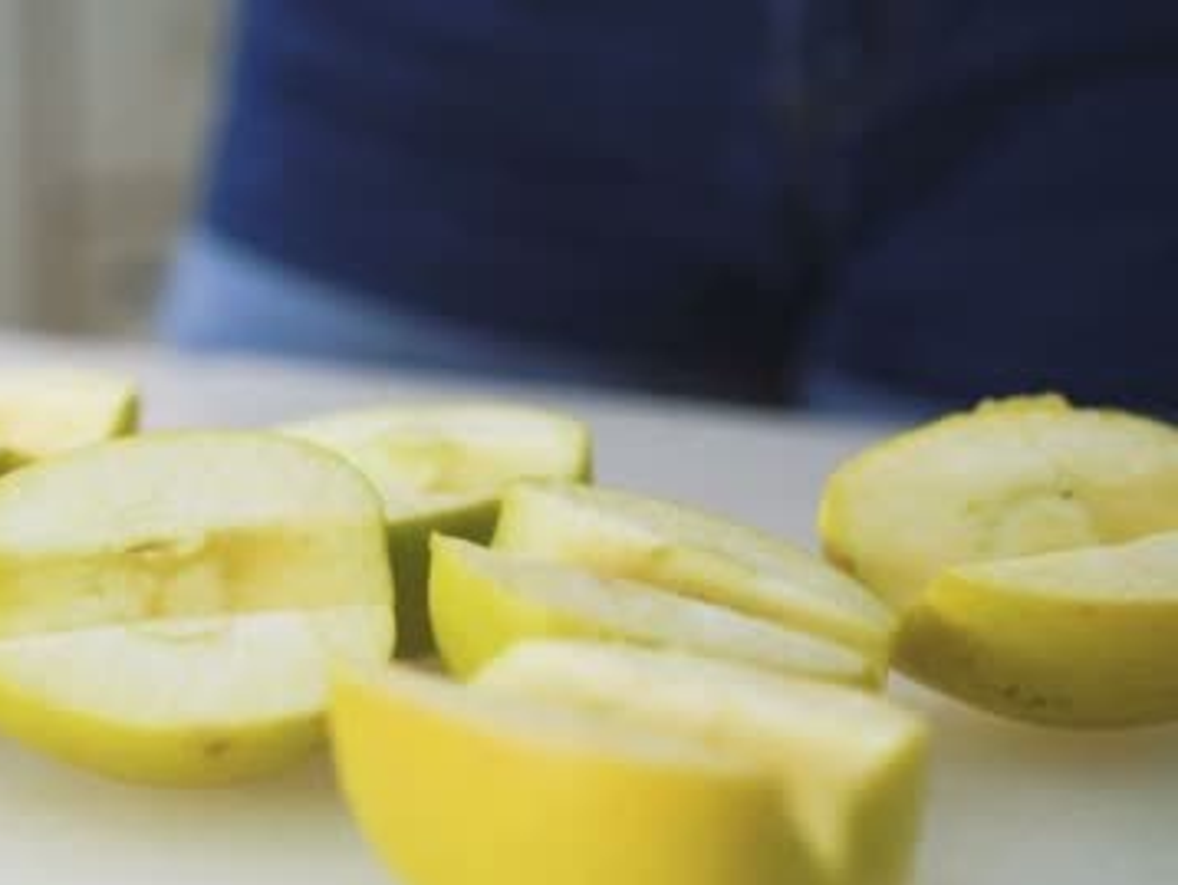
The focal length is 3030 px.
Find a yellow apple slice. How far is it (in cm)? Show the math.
Position in the image: (633, 801)
Opposite edges: (337, 768), (916, 834)
Span in pixels = √((916 - 337)² + (834 - 768)²) = 583 px
Physical span ≈ 7.2 cm
Depth = focal length × physical span / span in pixels = 3030 × 7.2 / 583 = 37.4 cm
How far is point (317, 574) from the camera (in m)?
0.449
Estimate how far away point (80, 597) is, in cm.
45.1
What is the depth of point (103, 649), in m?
0.439
